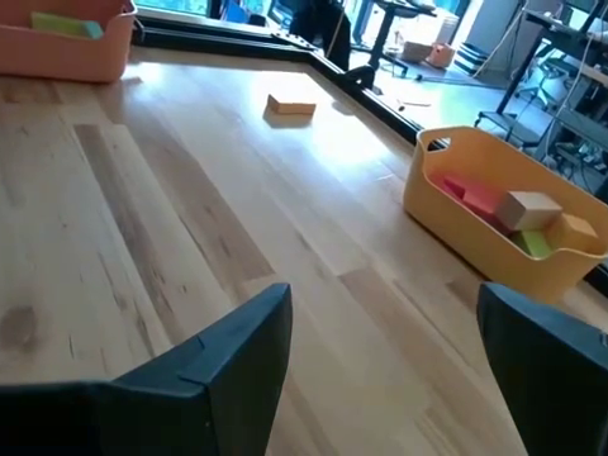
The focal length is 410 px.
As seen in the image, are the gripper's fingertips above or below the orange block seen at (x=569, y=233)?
below
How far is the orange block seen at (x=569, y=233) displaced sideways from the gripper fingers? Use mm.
right 199 millimetres
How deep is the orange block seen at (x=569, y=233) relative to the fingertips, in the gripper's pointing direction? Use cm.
27.3 centimetres
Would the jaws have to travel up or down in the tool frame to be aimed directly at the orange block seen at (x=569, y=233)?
down
